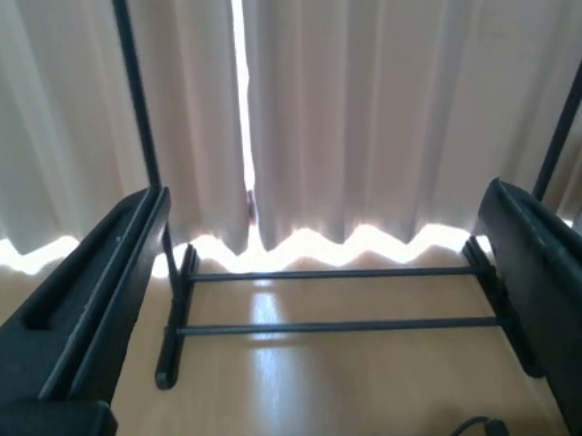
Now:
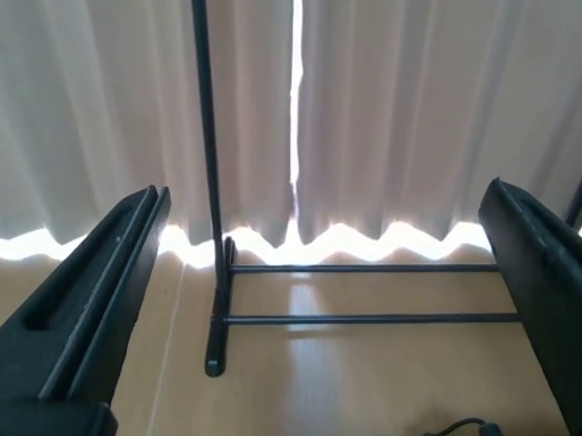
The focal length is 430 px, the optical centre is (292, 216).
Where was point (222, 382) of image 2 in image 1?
[173, 395]
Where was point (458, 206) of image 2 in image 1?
[423, 208]
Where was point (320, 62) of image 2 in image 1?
[266, 66]
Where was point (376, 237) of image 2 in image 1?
[341, 241]
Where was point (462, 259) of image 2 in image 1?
[431, 262]
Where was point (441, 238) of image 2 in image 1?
[407, 241]
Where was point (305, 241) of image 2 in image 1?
[268, 247]
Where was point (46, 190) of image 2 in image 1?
[3, 202]
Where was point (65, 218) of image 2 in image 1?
[23, 228]
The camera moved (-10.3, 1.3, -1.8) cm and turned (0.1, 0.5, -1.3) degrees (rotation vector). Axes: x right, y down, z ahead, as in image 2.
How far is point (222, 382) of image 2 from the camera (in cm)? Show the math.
Same point in image 1: (173, 395)
Lens distortion: small
Without the rotation = (173, 395) rotated by (-0.1, -0.5, 1.3) degrees = (165, 394)
Shift in x = 165 - 222 = -57 px
Pixels from centre = 165 - 292 = -127 px
Depth = (focal length * move right - pixels from centre * move ahead) / shift = (430 * (-10.3) - (-127) * (-1.8)) / (-57) = (-4429 - 228.6) / (-57) = -4657.6 / (-57) = 81.7 cm
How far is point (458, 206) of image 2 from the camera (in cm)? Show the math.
Same point in image 1: (423, 208)
Lens distortion: small
Without the rotation = (423, 208) rotated by (-0.1, -0.5, 1.3) degrees = (419, 212)
Shift in x = 419 - 458 = -39 px
Pixels from centre = 419 - 292 = 127 px
Depth = (focal length * move right - pixels from centre * move ahead) / shift = (430 * (-10.3) - 127 * (-1.8)) / (-39) = (-4429 - (-228.6)) / (-39) = -4200.4 / (-39) = 107.7 cm
